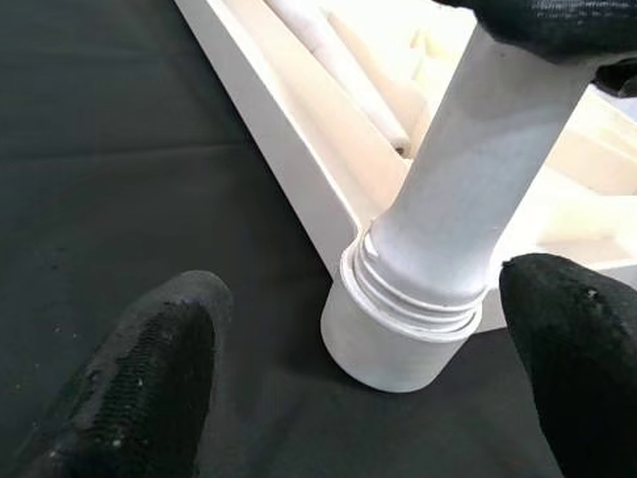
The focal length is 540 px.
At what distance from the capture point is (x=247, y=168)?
0.31m

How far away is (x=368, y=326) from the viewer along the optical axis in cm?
19.9

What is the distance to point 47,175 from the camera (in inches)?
10.35

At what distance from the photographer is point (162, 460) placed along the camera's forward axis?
0.223 feet

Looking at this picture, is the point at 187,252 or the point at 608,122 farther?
the point at 608,122

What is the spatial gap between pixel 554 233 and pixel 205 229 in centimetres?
21.6

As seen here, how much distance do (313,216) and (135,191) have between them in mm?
91

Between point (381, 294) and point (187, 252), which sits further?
point (187, 252)

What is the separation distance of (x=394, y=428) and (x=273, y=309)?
71mm

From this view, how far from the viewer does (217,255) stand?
251 mm

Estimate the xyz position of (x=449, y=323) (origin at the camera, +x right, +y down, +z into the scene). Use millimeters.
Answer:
(48, 31, 195)

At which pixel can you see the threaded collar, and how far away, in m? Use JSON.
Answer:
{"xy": [409, 314], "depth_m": 0.191}

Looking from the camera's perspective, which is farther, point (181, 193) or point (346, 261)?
point (181, 193)

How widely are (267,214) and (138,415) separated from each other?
0.22 meters

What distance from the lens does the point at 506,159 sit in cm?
15.1

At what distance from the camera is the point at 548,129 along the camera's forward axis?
0.478ft

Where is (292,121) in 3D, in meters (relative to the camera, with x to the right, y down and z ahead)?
(-0.013, -0.060, 0.275)

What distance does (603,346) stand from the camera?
0.07m
